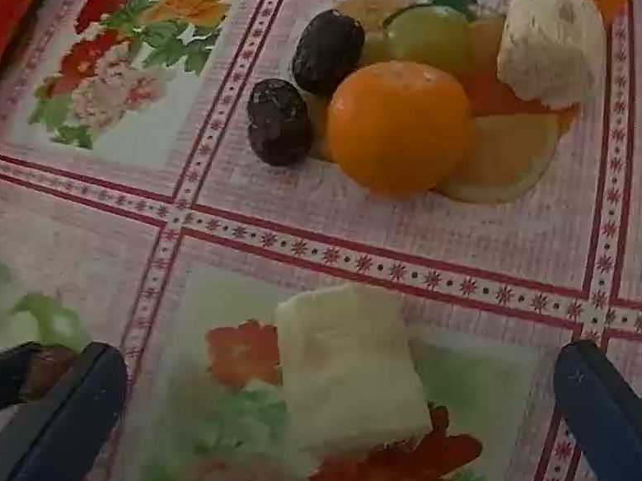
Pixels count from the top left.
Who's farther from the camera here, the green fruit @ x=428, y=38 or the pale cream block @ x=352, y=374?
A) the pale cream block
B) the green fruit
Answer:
B
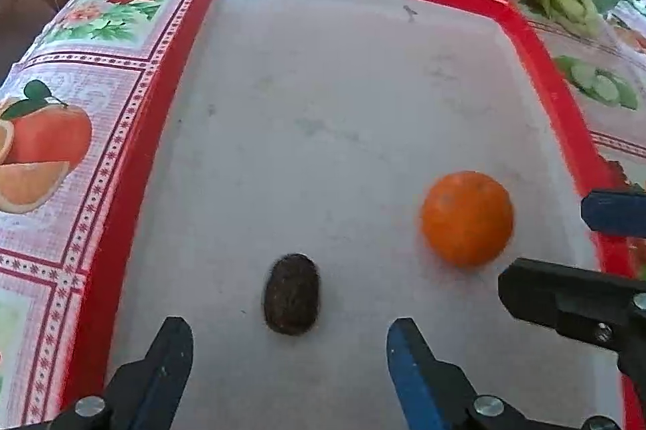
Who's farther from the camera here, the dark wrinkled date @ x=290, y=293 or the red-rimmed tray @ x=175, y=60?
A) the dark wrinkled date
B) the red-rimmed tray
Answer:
B
